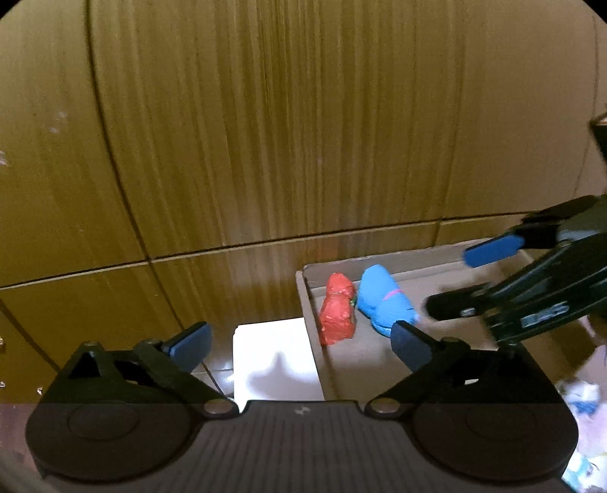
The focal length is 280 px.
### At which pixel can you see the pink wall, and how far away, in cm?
I can't spot any pink wall.

### Estimate the depth separation of the spot at column 280, row 310 relative to the blue rolled cloth at column 385, row 300. Measure in cm. Tell me briefly.
by 8.9 centimeters

### What's the depth of the spot at column 283, row 153 in this frame? Measure in cm. Answer in a sentence.
Its depth is about 25.0 centimeters.

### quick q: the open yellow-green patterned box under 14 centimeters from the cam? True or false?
I can't spot any open yellow-green patterned box.

